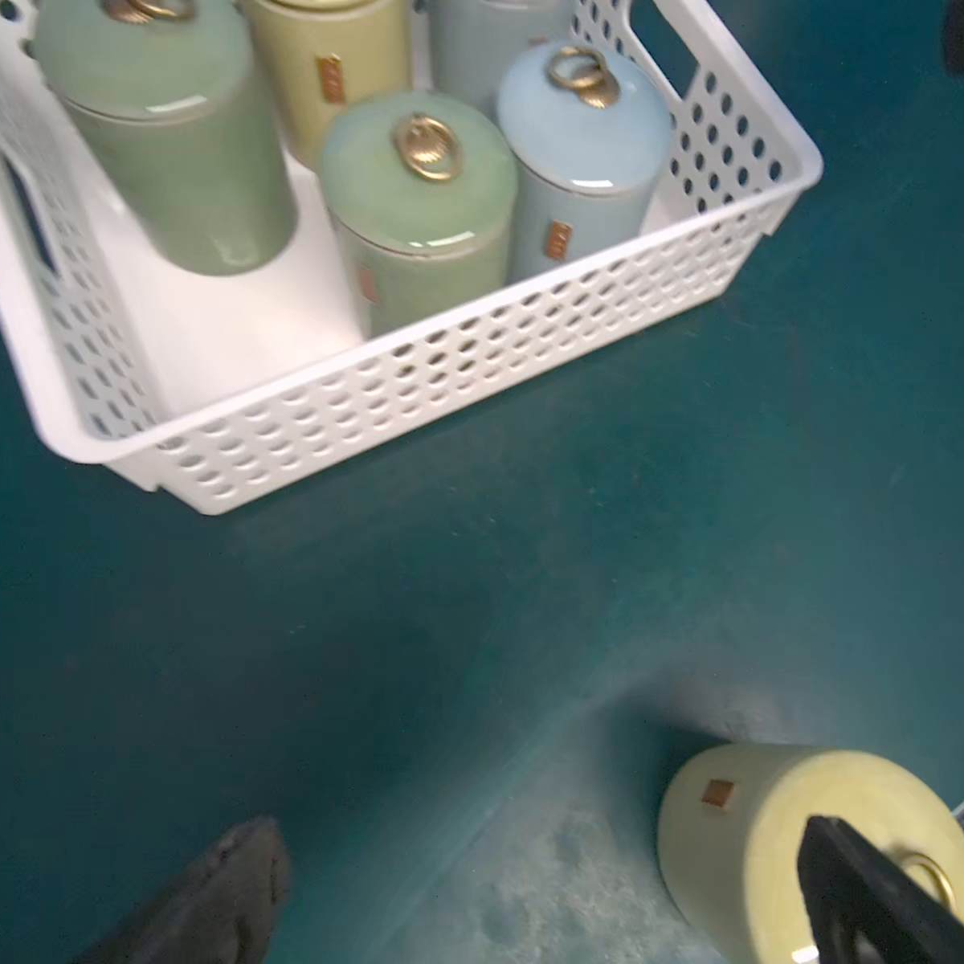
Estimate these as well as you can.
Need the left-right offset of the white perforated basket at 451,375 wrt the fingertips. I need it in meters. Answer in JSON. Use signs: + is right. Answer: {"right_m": -0.042}
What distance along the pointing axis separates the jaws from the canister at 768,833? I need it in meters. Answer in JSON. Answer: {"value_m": 0.045}
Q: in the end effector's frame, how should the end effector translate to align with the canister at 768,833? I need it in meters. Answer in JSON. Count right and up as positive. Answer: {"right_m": 0.068, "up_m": -0.064}
